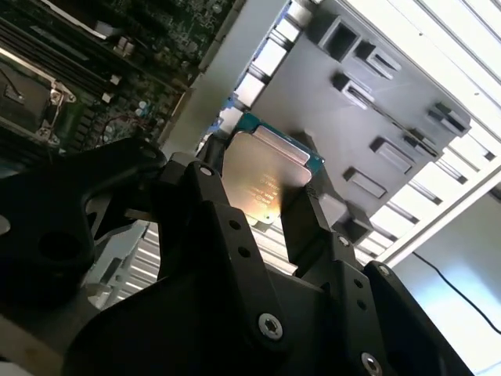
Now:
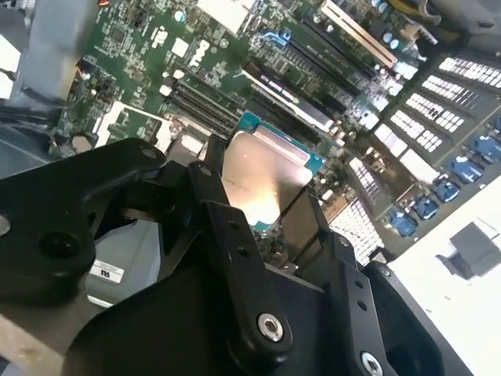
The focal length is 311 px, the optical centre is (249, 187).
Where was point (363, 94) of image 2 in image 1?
[185, 13]
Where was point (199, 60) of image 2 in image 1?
out of view
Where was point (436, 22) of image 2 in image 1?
out of view
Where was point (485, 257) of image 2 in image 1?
hidden
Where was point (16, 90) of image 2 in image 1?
out of view
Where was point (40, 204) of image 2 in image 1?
on the gripper
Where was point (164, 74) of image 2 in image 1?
out of view
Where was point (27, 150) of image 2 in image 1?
out of view
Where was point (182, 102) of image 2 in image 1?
out of view
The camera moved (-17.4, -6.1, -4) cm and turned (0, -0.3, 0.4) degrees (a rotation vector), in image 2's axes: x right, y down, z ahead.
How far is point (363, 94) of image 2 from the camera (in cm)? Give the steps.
Match in image 1: (185, 13)
Lens distortion: small
Without the rotation = (185, 13) rotated by (0, 0.3, -0.4) degrees = (185, 14)
Parallax in x = 185 − 363 = -178 px
Pixels from centre = 185 − 249 = -64 px
Depth = (focal length × move right − pixels from centre × move ahead) ÷ parallax = (311 × (-17.4) − (-64) × (-4)) ÷ (-178) = (-5411.4 − 256) ÷ (-178) = -5667.4 ÷ (-178) = 31.8 cm
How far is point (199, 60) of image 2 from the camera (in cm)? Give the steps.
Match in image 1: out of view, so can't triangulate
Estimated depth ≈ 29.9 cm
